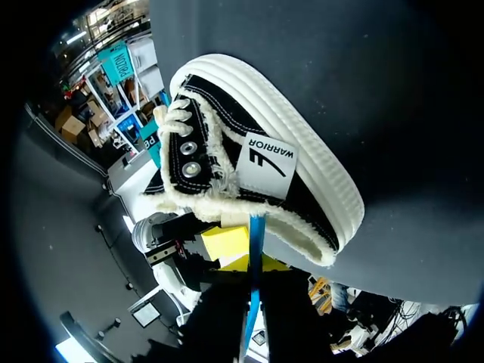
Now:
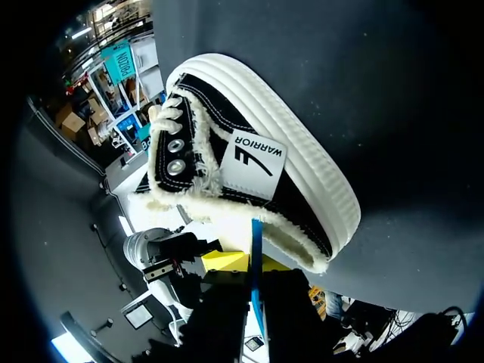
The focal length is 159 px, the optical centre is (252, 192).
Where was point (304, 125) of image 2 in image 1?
[311, 128]
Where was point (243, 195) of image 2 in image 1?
[260, 195]
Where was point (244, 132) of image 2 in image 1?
[257, 135]
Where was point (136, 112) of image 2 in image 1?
[136, 112]
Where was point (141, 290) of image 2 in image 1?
[148, 288]
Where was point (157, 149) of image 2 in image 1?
[169, 151]
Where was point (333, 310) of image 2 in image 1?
[338, 303]
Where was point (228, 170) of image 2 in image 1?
[244, 172]
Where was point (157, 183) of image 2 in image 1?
[173, 185]
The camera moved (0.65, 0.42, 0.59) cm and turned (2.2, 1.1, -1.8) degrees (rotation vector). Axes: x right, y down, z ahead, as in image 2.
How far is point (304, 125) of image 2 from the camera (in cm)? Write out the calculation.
Match in image 1: (311, 128)
Lens distortion: too large to triangulate
Depth ≈ 10.3 cm
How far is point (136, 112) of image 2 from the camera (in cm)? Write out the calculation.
Match in image 1: (136, 112)
Lens distortion: too large to triangulate
Depth ≈ 164.3 cm
